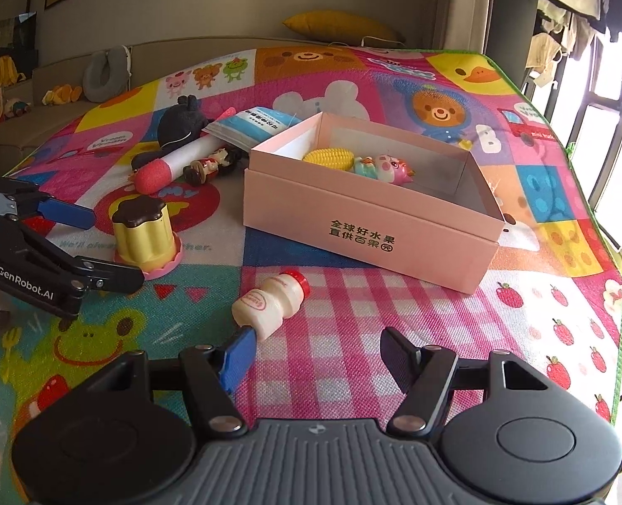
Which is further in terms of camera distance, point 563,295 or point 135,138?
point 135,138

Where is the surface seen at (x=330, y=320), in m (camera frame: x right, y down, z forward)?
(0.012, 0.042, 0.188)

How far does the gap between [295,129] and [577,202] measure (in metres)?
0.459

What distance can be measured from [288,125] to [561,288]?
37.1cm

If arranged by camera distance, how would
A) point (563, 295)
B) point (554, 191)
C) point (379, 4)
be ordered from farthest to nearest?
point (379, 4)
point (554, 191)
point (563, 295)

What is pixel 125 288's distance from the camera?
0.569ft

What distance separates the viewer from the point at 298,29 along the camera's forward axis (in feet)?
2.964

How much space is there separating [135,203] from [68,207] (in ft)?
0.279

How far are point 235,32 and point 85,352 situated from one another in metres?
1.429

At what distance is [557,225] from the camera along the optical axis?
0.355 metres

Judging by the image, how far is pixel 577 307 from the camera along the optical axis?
241 mm

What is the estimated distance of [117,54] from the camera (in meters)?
1.017

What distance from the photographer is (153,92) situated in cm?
48.3

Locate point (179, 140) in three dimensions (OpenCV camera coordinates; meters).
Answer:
(-0.160, -0.137, 0.337)

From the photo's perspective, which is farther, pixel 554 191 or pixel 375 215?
pixel 554 191

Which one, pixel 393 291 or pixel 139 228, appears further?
pixel 393 291

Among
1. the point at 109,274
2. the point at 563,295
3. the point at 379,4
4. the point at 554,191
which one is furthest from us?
the point at 379,4

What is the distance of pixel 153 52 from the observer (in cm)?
106.0

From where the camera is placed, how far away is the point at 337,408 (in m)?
0.141

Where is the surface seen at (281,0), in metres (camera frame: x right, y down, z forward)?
(-0.134, -1.086, 1.009)

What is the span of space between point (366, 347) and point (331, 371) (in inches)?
1.10

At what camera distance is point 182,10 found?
105.9cm

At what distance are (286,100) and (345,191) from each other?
313mm
